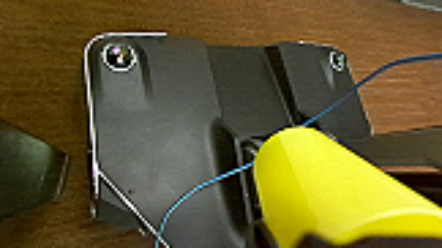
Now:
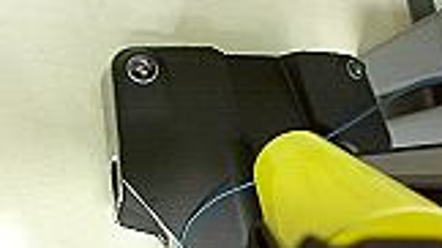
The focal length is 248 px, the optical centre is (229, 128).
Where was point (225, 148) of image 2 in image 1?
[205, 137]
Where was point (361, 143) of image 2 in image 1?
[342, 133]
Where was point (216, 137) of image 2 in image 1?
[196, 127]
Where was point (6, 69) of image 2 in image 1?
out of view
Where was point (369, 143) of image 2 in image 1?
[350, 133]
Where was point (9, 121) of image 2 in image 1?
out of view
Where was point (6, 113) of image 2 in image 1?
out of view
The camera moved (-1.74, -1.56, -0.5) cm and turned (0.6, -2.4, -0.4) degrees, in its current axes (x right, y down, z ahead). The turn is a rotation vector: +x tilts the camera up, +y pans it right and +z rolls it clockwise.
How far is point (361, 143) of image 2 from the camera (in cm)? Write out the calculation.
Same point in image 1: (342, 133)
Lens distortion: small
Without the rotation = (342, 133) rotated by (-0.6, 2.4, 0.4) degrees = (355, 137)
Parallax in x = 355 - 361 = -6 px, too small to triangulate
Estimated depth ≈ 59.5 cm
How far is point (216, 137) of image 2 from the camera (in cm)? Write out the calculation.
Same point in image 1: (196, 127)
Lens distortion: small
Without the rotation = (196, 127) rotated by (-0.6, 2.4, 0.4) degrees = (207, 129)
Parallax in x = 207 - 216 = -9 px, too small to triangulate
Estimated depth ≈ 45.6 cm
